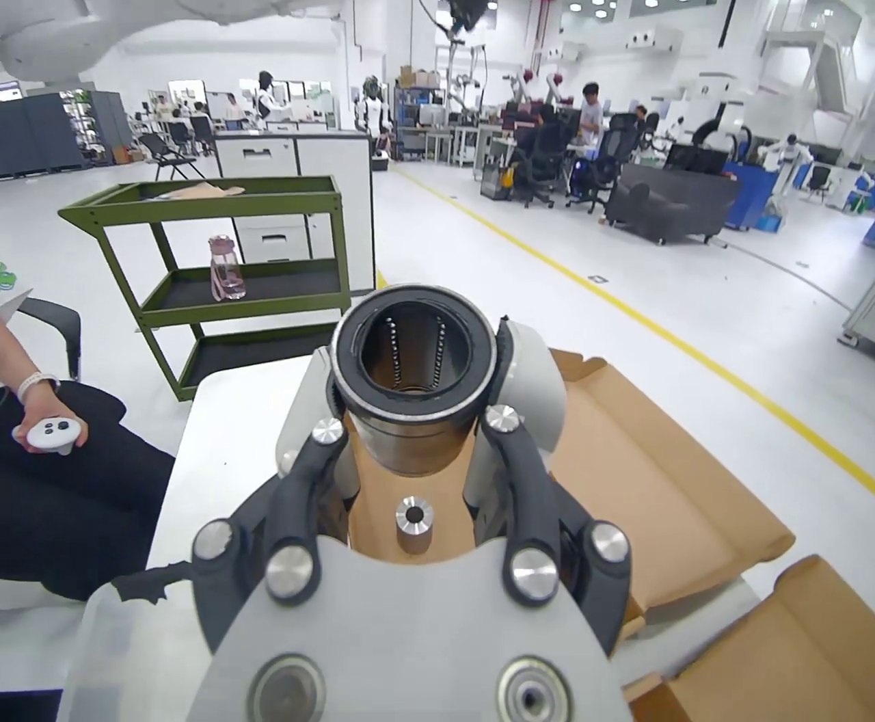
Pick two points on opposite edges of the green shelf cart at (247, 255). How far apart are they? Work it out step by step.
Actual size: about 67.2 cm
Opposite edges: (126, 302), (342, 220)
Apparent size = sqrt((342 - 126)^2 + (302 - 220)^2) = 231 px
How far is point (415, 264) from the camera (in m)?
2.237
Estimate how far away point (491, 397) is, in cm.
10.0
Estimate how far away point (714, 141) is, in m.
2.255
